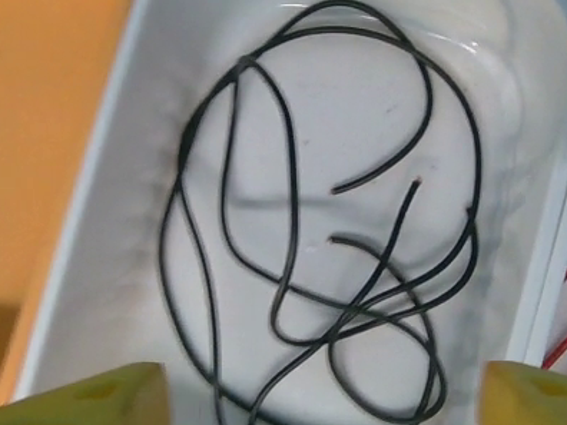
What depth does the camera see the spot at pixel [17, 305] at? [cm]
The camera is 27.5 cm from the spot at pixel [17, 305].
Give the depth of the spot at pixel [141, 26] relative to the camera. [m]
0.206 m.
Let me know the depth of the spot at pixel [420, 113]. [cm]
It's about 24.7 cm away.
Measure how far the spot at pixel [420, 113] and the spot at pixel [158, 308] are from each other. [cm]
Looks like 14.8 cm.
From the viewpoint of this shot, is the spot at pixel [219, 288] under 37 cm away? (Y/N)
Y
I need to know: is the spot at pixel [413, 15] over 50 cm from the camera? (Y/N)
N
